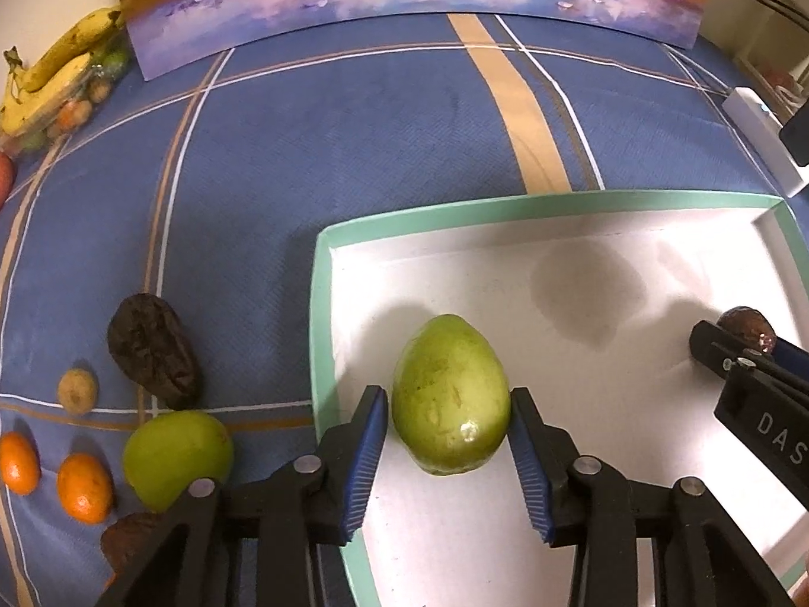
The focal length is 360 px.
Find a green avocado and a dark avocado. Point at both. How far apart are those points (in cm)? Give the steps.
Green avocado: at (450, 395), depth ≈ 10.0 cm
Dark avocado: at (154, 354), depth ≈ 11.4 cm
Offset in the image plane ≈ 12.1 cm
Depth offset = 11.4 - 10.0 = 1.4 cm
Total distance = √(offset in the image plane² + depth offset²) = √(12.1² + 1.4²) = 12.2 cm
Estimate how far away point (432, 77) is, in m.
0.202
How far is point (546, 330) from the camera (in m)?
0.150
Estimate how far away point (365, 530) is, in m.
0.116
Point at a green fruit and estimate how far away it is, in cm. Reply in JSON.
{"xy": [176, 457], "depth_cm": 9.3}
